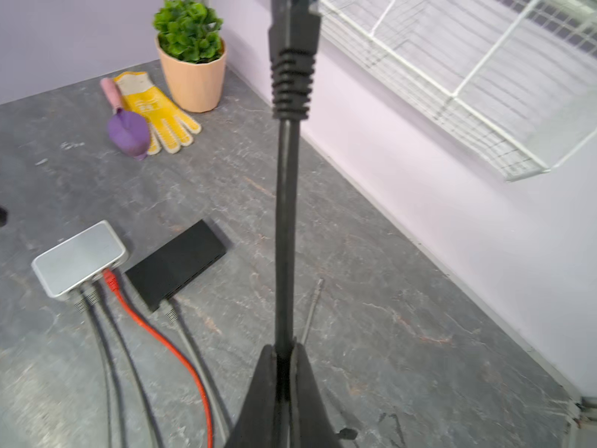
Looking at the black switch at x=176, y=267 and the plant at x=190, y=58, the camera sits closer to the black switch.
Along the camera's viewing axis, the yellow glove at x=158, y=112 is 20.8 inches out.
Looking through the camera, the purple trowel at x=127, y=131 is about 18.4 inches away.
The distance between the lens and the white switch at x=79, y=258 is 13.8 inches.
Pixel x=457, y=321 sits 20.1 inches from the camera.
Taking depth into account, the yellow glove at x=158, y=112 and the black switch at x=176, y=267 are 13.8 inches apart.
